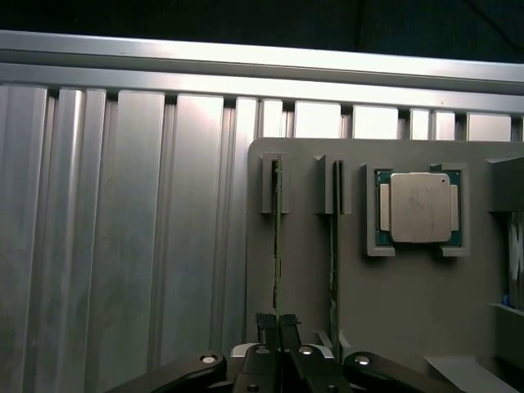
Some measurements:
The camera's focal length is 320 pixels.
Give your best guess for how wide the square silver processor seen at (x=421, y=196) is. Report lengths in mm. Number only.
38
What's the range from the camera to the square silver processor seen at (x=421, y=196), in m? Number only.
0.20
